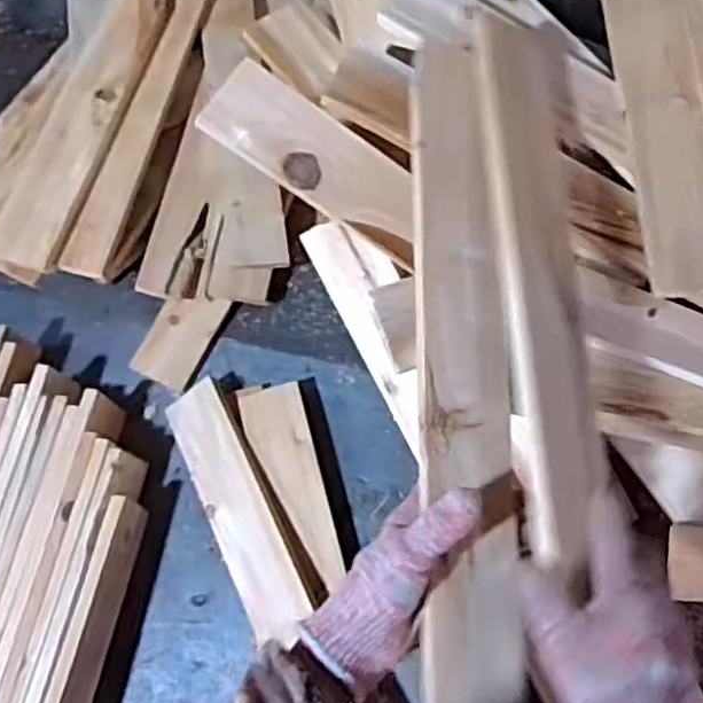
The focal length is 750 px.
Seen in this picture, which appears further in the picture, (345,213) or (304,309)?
(304,309)

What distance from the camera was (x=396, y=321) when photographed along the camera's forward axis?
0.583 metres

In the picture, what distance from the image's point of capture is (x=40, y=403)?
842 millimetres

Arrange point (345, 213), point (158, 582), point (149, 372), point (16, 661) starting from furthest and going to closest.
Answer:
point (149, 372)
point (158, 582)
point (16, 661)
point (345, 213)

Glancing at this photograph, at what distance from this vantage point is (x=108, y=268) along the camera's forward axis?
894 mm

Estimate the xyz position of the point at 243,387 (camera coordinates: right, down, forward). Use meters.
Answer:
(-0.117, 0.042, 0.868)

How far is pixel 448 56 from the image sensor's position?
58.4cm

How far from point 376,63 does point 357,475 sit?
42.0 centimetres

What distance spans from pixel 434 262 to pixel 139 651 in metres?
0.521

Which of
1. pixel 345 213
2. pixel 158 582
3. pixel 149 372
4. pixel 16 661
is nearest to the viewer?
pixel 345 213

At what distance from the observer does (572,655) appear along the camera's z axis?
1.356 feet

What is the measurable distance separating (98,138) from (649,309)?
0.642 metres

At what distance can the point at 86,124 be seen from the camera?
908mm

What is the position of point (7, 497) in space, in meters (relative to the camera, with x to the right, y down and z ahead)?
(-0.341, 0.150, 0.810)

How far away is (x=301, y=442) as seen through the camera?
807 mm

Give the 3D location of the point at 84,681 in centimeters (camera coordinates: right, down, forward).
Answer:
(-25.4, 32.2, 75.4)

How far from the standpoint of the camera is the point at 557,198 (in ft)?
1.887

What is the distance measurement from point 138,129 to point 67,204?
0.124 metres

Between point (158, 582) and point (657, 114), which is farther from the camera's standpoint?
point (158, 582)

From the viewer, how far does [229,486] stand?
80.5 centimetres

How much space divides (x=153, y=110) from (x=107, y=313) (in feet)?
0.798

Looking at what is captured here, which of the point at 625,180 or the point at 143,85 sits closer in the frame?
the point at 625,180

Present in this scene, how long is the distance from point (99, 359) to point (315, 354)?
25.8cm
